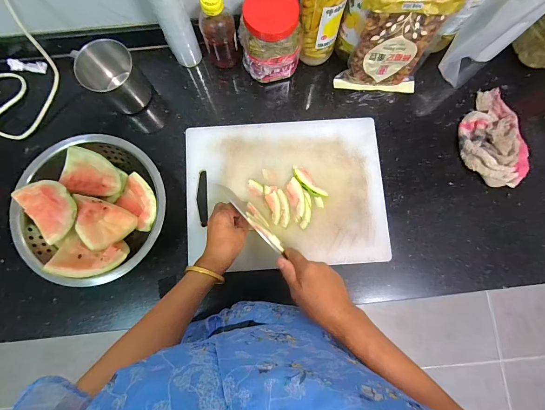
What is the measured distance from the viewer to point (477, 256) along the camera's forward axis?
0.556 meters

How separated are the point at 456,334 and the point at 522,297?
16.79 inches

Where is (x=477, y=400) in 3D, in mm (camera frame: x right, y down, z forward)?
(996, 951, 1358)

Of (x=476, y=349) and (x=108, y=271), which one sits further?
(x=476, y=349)

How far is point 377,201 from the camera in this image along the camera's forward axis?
0.555m

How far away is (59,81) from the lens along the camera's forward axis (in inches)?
23.27

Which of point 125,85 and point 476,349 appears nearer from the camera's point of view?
point 125,85

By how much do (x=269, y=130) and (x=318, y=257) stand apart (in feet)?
0.887

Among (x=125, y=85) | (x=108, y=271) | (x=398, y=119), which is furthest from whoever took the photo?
(x=398, y=119)

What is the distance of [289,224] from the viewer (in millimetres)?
540

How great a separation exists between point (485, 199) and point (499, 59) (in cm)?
36.5

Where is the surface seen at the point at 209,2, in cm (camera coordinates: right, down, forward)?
(-10.5, -34.1, 47.1)

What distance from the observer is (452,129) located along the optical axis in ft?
1.969

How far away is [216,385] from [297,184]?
41.9 centimetres

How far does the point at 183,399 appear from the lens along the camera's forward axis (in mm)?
148

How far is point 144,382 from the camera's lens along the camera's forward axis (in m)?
0.168

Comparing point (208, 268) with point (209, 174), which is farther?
point (209, 174)

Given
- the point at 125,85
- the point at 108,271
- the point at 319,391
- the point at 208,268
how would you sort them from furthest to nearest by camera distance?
the point at 125,85 → the point at 108,271 → the point at 208,268 → the point at 319,391

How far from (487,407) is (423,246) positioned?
54.01 inches

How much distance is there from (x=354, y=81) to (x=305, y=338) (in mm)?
527

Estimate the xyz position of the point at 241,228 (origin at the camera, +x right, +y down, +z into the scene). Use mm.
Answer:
(-52, 38, 465)

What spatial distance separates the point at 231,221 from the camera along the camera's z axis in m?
0.459

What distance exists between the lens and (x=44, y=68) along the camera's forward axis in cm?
60.6
